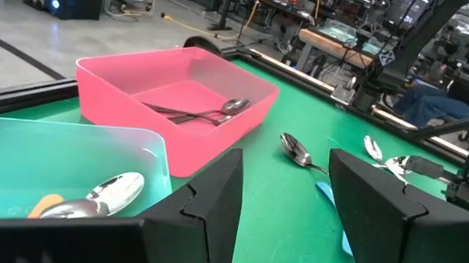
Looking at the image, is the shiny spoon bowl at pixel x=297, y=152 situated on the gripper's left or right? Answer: Right, I think.
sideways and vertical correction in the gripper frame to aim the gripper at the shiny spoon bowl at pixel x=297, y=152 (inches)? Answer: Move 1.8 in to the right and 5.9 in down.
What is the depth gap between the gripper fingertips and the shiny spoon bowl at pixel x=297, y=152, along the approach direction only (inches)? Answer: That'd be 11.4 in.
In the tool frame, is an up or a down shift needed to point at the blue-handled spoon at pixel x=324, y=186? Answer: It's down.
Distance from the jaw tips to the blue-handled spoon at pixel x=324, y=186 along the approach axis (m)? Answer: About 0.239 m along the axis.
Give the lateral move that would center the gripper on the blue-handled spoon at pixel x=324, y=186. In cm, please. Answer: Around 7.8 cm to the right.
